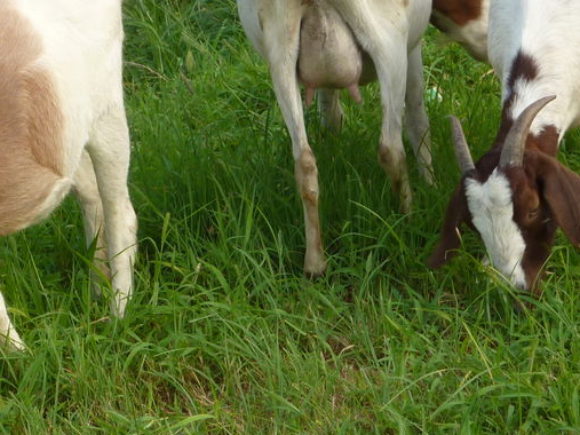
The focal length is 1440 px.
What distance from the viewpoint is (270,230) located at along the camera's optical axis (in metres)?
5.00

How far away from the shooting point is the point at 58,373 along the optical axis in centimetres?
427

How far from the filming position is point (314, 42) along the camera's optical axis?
4.74 metres

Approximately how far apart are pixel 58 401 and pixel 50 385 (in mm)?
75

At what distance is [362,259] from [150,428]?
1.11 m

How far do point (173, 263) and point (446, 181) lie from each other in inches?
39.8

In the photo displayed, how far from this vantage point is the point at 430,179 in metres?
5.09

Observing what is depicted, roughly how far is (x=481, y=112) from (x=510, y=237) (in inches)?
55.4

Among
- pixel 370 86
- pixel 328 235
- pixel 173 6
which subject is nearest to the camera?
pixel 328 235

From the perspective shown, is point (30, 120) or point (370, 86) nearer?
point (30, 120)

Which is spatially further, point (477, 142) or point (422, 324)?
point (477, 142)

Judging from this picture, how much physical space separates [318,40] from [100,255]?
1008 mm

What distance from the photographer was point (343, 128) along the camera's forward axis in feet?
17.7

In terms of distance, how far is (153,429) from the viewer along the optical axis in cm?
414

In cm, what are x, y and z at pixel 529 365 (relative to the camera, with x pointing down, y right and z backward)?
(42, 68, -421)

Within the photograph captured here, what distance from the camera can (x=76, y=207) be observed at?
5079mm

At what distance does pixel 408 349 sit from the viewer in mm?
4341

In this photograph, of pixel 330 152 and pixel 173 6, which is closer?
pixel 330 152

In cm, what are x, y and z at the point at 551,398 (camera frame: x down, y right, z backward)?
(50, 73, -414)

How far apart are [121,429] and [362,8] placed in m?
1.55

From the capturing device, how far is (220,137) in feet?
18.1

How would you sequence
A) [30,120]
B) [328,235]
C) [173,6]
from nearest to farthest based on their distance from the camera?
[30,120] → [328,235] → [173,6]

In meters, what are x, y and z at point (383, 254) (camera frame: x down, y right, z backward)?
(0.12, 0.31, -4.86)
